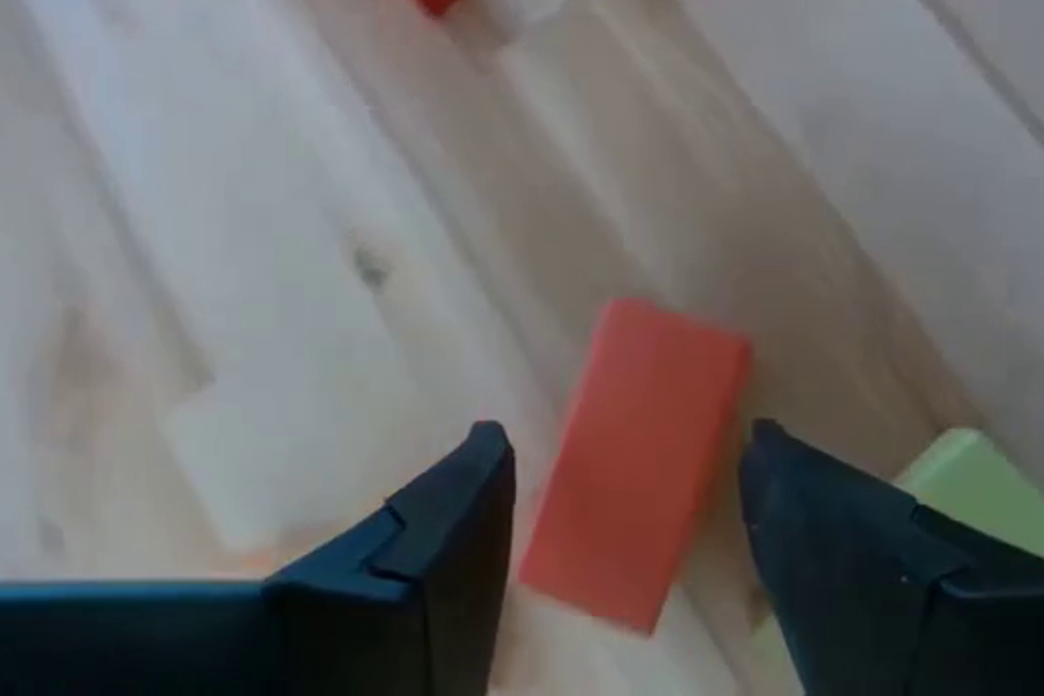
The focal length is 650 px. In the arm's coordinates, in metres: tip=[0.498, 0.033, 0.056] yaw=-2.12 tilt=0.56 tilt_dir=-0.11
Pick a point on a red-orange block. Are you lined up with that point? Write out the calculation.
Red-orange block: pixel (634, 463)
Spot straight below the gripper: (638, 454)
Gap right in the picture ≈ 0.000 m
Gap up in the picture ≈ -0.001 m
Picture right, in the arm's axes = (cos(yaw), sin(yaw)) = (cos(-2.12), sin(-2.12)) = (-0.522, -0.853)
Picture up, in the arm's axes = (-sin(yaw), cos(yaw)) = (0.853, -0.522)
Move = gap right × picture right + gap up × picture up = 0.000 × (-0.522, -0.853) + (-0.001) × (0.853, -0.522) = (-0.001, 0.001) m
New position = tip + move = (0.498, 0.033) + (-0.001, 0.001) = (0.497, 0.034) m
Distance to move = √((-0.001)² + 0.001²) = 0.001 m
Lined up (within 0.02 m)? 0.001 < 0.02, so yes
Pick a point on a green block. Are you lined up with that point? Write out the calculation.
Green block: pixel (977, 507)
Spot straight below the gripper: (638, 454)
Gap right in the picture ≈ 0.064 m
Gap up in the picture ≈ -0.010 m
Picture right, in the arm's axes = (cos(yaw), sin(yaw)) = (cos(-2.12), sin(-2.12)) = (-0.522, -0.853)
Picture up, in the arm's axes = (-sin(yaw), cos(yaw)) = (0.853, -0.522)
Move = gap right × picture right + gap up × picture up = 0.064 × (-0.522, -0.853) + (-0.010) × (0.853, -0.522) = (-0.042, -0.049) m
New position = tip + move = (0.498, 0.033) + (-0.042, -0.049) = (0.456, -0.016) m
Distance to move = √((-0.042)² + (-0.049)²) = 0.065 m
Lined up (within 0.02 m)? 0.065 ≥ 0.02, so no
